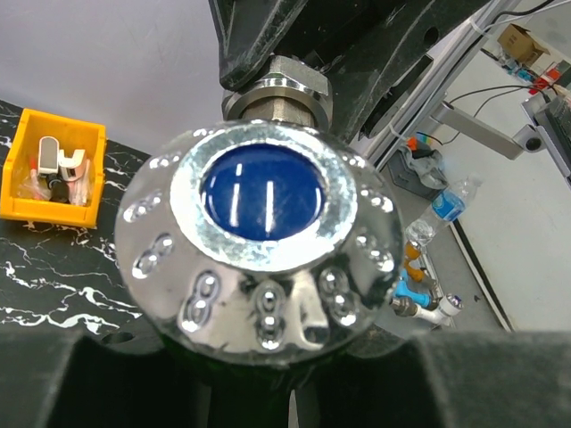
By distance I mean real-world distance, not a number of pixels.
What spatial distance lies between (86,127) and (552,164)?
267.2 centimetres

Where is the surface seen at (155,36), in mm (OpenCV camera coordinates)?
(-218, -299, 634)

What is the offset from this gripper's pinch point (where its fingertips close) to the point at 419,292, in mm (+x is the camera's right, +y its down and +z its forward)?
(286, 143, 659)

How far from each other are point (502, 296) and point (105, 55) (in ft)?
8.297

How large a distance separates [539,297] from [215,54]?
7.517 feet

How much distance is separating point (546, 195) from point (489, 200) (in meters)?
0.427

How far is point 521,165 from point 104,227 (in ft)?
9.133

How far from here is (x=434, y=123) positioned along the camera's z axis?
72.3 cm

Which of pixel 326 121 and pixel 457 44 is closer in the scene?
pixel 326 121

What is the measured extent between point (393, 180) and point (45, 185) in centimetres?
276.2

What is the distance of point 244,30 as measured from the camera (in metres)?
0.134

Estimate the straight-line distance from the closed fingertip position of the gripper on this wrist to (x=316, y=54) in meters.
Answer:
0.112

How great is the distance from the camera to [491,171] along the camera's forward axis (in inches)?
112.59

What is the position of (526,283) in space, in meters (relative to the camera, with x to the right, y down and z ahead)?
(1.398, 0.402, 2.306)

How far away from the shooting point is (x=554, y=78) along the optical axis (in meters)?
2.909

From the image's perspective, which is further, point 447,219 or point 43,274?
point 447,219

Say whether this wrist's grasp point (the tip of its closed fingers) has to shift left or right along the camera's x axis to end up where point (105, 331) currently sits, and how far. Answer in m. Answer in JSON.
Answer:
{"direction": "left", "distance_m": 0.216}

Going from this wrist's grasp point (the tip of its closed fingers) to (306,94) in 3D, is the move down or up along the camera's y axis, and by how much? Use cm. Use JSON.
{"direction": "up", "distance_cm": 5.8}

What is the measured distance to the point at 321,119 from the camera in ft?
0.439

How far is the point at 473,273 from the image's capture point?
2.628m

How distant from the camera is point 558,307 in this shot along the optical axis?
6.865ft

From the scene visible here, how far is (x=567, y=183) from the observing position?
0.558 m

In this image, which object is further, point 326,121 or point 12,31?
point 12,31

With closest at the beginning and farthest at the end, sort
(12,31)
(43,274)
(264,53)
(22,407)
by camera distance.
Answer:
1. (22,407)
2. (264,53)
3. (43,274)
4. (12,31)

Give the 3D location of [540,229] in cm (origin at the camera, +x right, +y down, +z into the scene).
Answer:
(149.3, 9.2, 234.1)

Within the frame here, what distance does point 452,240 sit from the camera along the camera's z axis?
2.837 meters

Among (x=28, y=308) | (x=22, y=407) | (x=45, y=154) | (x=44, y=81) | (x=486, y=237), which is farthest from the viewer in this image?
(x=486, y=237)
